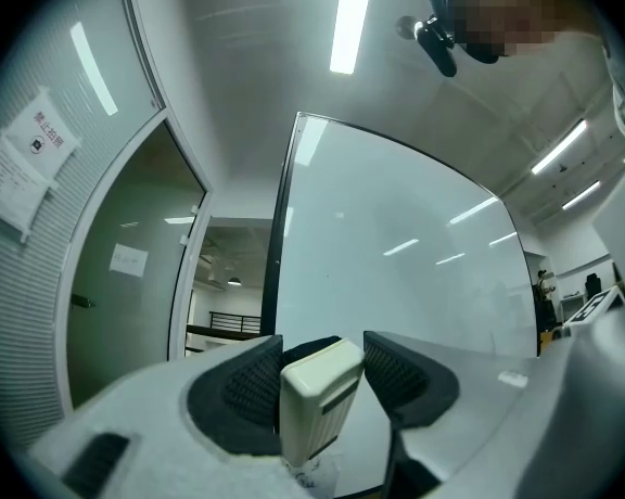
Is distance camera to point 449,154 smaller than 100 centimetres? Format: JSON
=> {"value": false}
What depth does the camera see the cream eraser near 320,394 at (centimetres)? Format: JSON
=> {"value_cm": 6.1}
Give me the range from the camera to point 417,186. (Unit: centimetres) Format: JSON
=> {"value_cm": 38.9}
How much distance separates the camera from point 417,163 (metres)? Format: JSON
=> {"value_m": 0.441}
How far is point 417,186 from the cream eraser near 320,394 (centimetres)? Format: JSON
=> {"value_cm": 49.7}
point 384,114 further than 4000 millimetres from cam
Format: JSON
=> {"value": false}
